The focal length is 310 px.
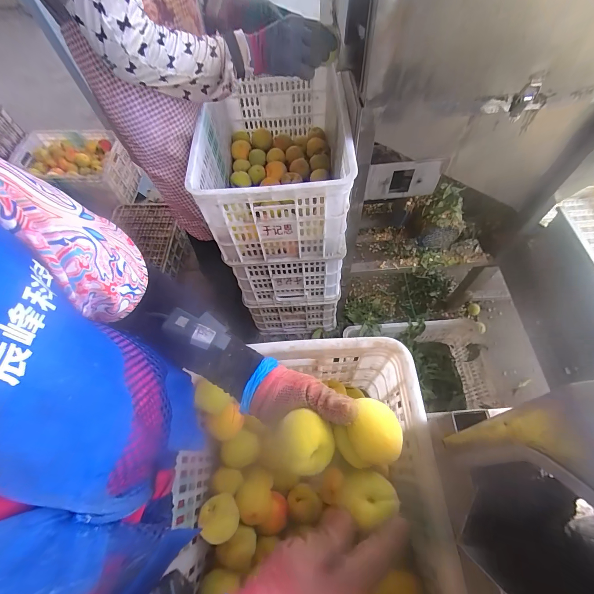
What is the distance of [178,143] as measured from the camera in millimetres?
694

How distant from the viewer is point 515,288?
4.068ft

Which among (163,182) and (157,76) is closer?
(157,76)

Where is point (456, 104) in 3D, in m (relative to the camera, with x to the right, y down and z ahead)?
(0.330, -0.398, 0.637)

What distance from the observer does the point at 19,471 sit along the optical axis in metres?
0.157

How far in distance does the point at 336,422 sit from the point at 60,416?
0.739 feet

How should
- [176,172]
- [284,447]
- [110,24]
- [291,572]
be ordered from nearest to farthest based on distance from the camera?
[291,572] → [284,447] → [110,24] → [176,172]

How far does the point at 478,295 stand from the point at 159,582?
160.7 centimetres

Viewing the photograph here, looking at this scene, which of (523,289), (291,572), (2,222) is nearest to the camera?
(2,222)

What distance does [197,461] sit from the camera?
48.9 cm

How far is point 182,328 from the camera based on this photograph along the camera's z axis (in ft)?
1.047

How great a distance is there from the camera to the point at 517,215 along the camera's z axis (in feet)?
3.400

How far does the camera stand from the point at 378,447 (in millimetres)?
289

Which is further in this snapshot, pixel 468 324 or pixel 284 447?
pixel 468 324

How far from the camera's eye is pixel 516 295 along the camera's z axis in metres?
1.249

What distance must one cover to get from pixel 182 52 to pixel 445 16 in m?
0.524

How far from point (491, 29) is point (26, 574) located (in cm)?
98.4

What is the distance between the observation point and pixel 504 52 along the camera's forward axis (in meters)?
0.671

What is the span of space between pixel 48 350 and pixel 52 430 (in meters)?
0.046

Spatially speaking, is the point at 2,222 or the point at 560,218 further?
the point at 560,218

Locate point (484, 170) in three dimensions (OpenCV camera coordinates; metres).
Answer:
(0.519, -0.349, 0.850)

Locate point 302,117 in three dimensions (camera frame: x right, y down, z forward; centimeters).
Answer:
(1.6, -57.7, 98.6)

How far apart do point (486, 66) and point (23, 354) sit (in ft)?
3.181
